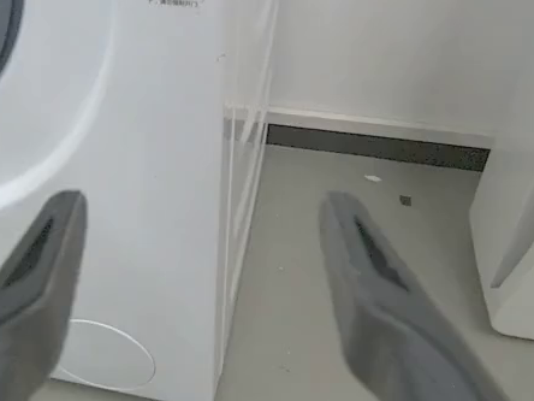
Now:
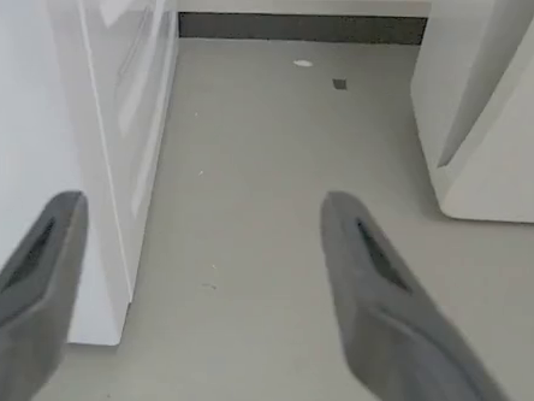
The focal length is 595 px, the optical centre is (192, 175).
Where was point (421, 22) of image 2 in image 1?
[484, 152]
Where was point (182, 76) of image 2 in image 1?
[264, 180]
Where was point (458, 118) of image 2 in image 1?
[511, 248]
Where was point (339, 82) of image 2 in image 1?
[405, 199]
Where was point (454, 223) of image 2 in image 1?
[503, 338]
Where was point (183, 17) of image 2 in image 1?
[271, 128]
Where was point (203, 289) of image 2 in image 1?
[281, 371]
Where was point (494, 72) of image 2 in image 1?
out of view
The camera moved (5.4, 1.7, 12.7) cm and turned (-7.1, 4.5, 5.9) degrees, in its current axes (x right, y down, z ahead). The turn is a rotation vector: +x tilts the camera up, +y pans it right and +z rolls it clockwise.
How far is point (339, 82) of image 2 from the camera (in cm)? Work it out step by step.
Match in image 1: (405, 199)
Lens distortion: small
With the camera's turn undone = (405, 199) rotated by (7.1, -4.5, -5.9) degrees = (352, 106)
Shift in y = 106 - 82 = 24 px
Pixels from centre = 106 - 175 = -69 px
Depth = (focal length * move down - pixels from centre * move ahead) / shift = (595 * 1.7 - (-69) * 12.7) / 24 = (1011.5 - (-876.3)) / 24 = 1887.8 / 24 = 78.7 cm
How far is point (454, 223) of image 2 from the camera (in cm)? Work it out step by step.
Match in image 1: (503, 338)
Lens distortion: small
With the camera's turn undone = (503, 338) rotated by (7.1, -4.5, -5.9) degrees = (450, 228)
Shift in y = 228 - 223 = 5 px, too small to triangulate
Depth ≈ 61.3 cm
